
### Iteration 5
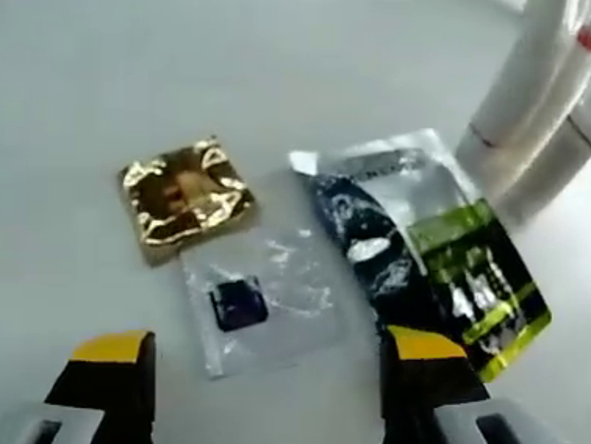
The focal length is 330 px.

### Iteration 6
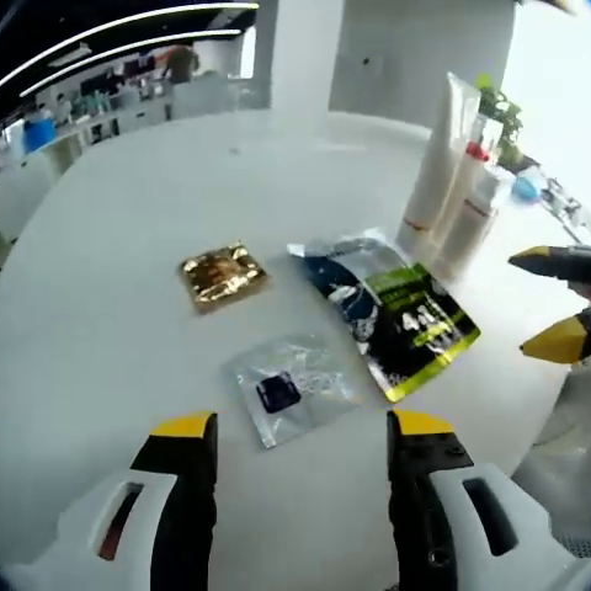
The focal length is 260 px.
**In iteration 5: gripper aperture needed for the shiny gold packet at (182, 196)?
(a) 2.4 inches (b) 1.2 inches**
a

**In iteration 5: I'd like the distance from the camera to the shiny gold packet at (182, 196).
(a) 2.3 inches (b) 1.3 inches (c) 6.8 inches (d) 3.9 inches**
c

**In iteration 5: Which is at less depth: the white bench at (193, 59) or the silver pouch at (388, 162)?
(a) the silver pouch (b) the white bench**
a

